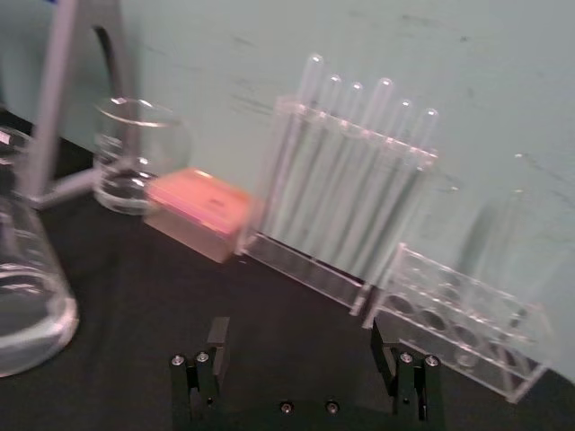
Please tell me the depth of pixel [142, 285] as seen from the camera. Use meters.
roughly 0.337 meters
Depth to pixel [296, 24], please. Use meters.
roughly 0.370 meters
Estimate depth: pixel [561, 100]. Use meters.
roughly 0.309 meters
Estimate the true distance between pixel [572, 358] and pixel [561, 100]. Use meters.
roughly 0.277 meters
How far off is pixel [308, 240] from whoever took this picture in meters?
roughly 0.453 meters
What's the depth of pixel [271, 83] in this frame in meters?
roughly 0.404 meters
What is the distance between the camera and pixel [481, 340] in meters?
roughly 0.361 meters
